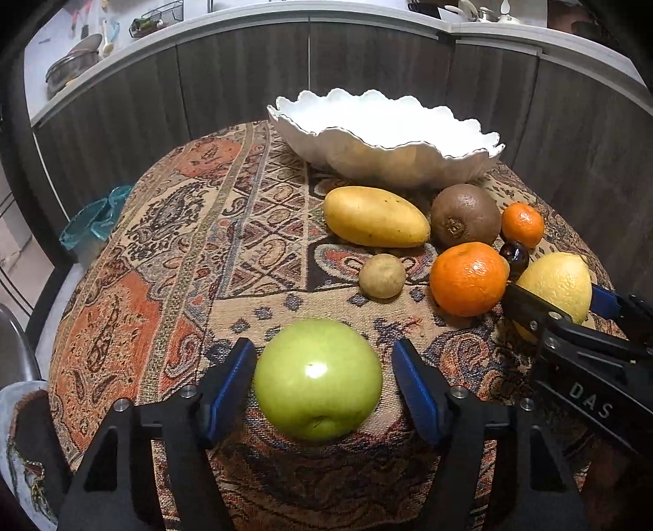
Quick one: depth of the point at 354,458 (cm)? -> 8.6 centimetres, roughly.
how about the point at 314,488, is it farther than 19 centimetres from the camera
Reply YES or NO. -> NO
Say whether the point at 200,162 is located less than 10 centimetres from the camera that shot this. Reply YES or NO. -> NO
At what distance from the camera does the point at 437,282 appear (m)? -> Estimated at 0.129 metres.
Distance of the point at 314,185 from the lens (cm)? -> 23.2 centimetres or so.
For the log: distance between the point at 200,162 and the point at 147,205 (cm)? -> Just about 10.3 centimetres.
